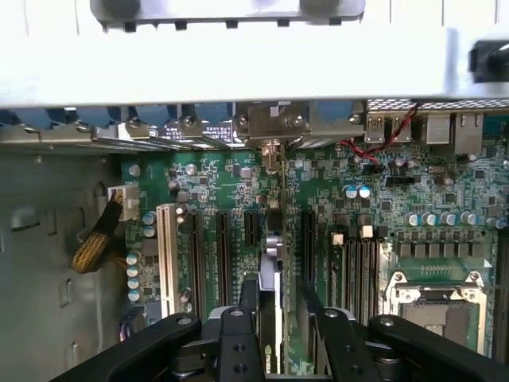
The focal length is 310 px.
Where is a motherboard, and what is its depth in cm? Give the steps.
Location: (393, 235)
Edges: (126, 271), (498, 235)
Size in the image = √((498 - 126)² + (271 - 235)²) = 374 px
Actual size ≈ 27.3 cm
Depth = focal length × actual size / size in the image = 310 × 27.3 / 374 = 22.6 cm
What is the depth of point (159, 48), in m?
0.073
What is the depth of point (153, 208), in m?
0.231
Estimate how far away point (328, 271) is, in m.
0.232
